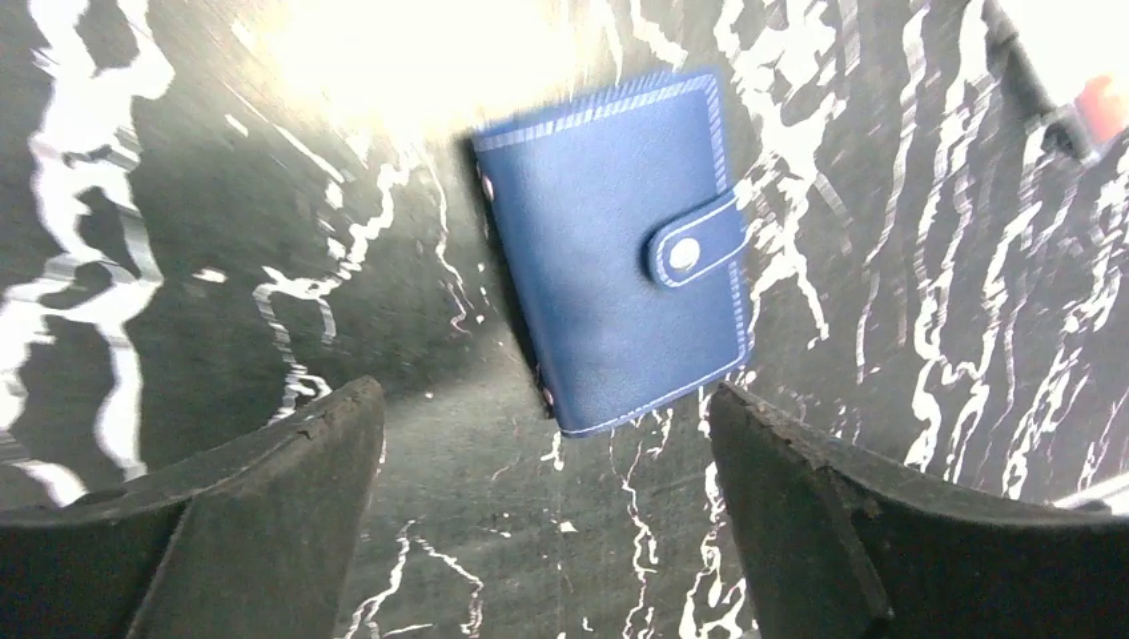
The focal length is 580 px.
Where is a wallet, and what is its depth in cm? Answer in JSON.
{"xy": [601, 167], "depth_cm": 16.5}
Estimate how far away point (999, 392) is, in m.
0.330
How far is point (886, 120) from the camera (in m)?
0.234
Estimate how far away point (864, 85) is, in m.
0.225
